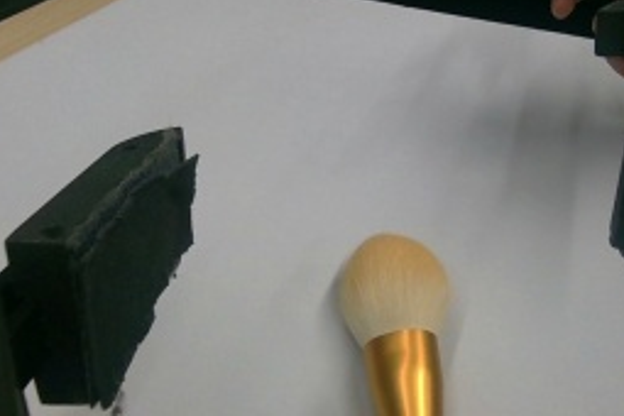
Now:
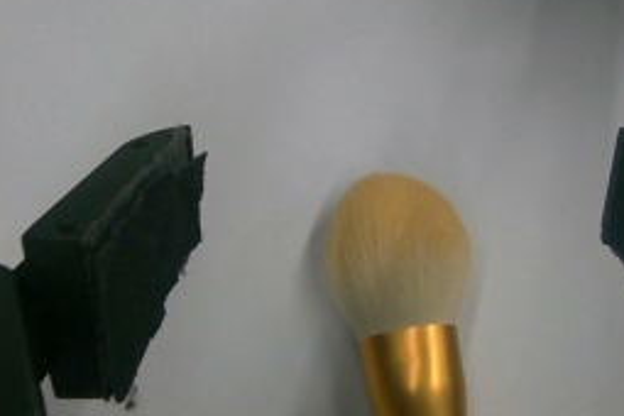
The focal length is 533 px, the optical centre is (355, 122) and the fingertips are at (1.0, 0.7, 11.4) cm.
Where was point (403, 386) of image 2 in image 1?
[395, 376]
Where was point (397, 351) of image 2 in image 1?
[391, 346]
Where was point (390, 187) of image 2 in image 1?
[390, 239]
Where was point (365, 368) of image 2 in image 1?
[367, 367]
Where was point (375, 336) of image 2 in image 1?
[374, 339]
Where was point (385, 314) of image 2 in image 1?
[383, 320]
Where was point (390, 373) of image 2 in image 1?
[386, 363]
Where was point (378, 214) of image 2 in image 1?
[379, 253]
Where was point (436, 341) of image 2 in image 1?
[423, 341]
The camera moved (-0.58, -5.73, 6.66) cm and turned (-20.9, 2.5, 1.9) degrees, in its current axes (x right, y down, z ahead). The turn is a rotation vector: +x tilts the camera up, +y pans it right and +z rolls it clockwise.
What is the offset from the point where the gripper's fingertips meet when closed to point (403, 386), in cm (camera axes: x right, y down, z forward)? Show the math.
In image 1: (395, 376)
Lens distortion: small
With the camera's turn undone = (395, 376) rotated by (20.9, -2.5, -1.9) degrees = (373, 163)
Parallax in y = 163 - 386 = -223 px
Pixels from centre = 163 - 122 = 41 px
Depth = (focal length * move down - pixels from centre * move ahead) / parallax = (533 * (-5.73) - 41 * 6.66) / (-223) = (-3054.09 - 273.06) / (-223) = -3327.15 / (-223) = 14.9 cm
Right of the camera = (x - centre x) * depth / focal length = (403 - 355) * 14.9 / 533 = 1.3 cm
Down from the camera = (y - centre y) * depth / focal length = (386 - 122) * 14.9 / 533 = 7.4 cm
From the fingertips = (right, down, depth) - fingertips = (1.3, 7.4, 14.9) - (1.0, 0.7, 11.4) = (0.3, 6.7, 3.5) cm
Is that point where the fingertips would close? no
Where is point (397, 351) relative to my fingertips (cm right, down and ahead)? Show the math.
In image 1: (391, 346)
Lens distortion: small
With the camera's turn undone = (391, 346) rotated by (20.9, -2.5, -1.9) degrees = (369, 139)
Parallax in y = 139 - 351 = -212 px
Pixels from centre = 139 - 122 = 17 px
Depth = (focal length * move down - pixels from centre * move ahead) / parallax = (533 * (-5.73) - 17 * 6.66) / (-212) = (-3054.09 - 113.22) / (-212) = -3167.31 / (-212) = 14.9 cm
Right of the camera = (x - centre x) * depth / focal length = (397 - 355) * 14.9 / 533 = 1.2 cm
Down from the camera = (y - centre y) * depth / focal length = (351 - 122) * 14.9 / 533 = 6.4 cm
From the fingertips = (right, down, depth) - fingertips = (1.2, 6.4, 14.9) - (1.0, 0.7, 11.4) = (0.2, 5.7, 3.5) cm
Is that point where the fingertips would close? no
